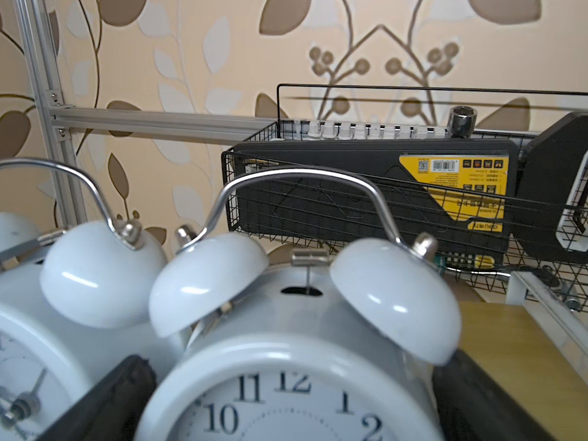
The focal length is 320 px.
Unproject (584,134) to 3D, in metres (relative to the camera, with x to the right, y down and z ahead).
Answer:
(0.230, -0.065, 0.256)

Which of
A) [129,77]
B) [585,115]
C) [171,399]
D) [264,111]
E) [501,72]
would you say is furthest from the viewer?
[129,77]

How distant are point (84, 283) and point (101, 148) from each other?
24.69 inches

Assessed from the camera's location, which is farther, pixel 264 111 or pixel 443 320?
pixel 264 111

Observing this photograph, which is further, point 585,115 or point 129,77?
point 129,77

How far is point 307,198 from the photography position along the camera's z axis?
307mm

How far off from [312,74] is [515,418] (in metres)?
0.423

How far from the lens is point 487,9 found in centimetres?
34.5

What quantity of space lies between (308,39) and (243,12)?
104 mm

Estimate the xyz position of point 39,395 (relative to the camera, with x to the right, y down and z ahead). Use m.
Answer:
(-0.082, 0.052, 0.108)

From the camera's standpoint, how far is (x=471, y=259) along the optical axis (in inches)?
11.21

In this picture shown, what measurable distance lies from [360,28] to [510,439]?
16.53 inches

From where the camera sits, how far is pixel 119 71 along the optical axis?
53.7 centimetres

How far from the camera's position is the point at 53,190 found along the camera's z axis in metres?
0.641

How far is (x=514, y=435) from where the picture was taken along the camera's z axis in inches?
2.85

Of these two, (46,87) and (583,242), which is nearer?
(583,242)

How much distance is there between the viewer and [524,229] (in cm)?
29.8

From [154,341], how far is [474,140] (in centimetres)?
25.7

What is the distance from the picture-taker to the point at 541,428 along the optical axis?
0.075 metres

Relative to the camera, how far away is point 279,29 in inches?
16.73

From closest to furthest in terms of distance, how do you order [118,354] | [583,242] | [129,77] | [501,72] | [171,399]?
[171,399]
[118,354]
[583,242]
[501,72]
[129,77]

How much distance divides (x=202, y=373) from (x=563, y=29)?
456mm

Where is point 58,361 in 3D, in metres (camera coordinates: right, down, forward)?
(-0.063, 0.034, 0.088)
